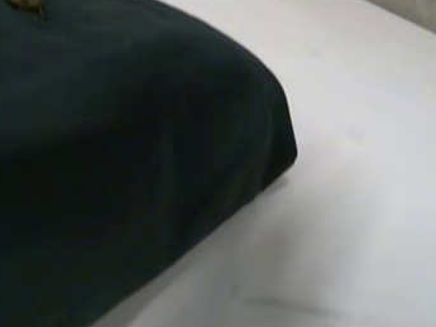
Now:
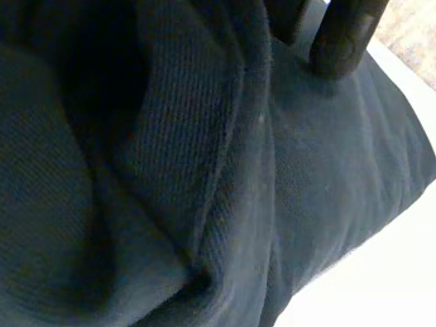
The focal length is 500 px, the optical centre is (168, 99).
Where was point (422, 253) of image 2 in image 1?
[282, 216]
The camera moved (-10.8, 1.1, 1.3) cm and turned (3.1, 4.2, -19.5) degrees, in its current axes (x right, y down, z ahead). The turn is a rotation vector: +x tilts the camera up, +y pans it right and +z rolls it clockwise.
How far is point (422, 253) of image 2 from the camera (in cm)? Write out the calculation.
Same point in image 1: (282, 216)
Lens distortion: small
Without the rotation = (282, 216) rotated by (-3.1, -4.2, 19.5) degrees = (196, 269)
Parallax in x = 196 - 422 = -226 px
Pixels from centre = 196 - 168 = 28 px
Depth = (focal length * move right - pixels from centre * move ahead) / parallax = (500 * (-10.8) - 28 * 1.3) / (-226) = (-5400 - 36.4) / (-226) = -5436.4 / (-226) = 24.1 cm
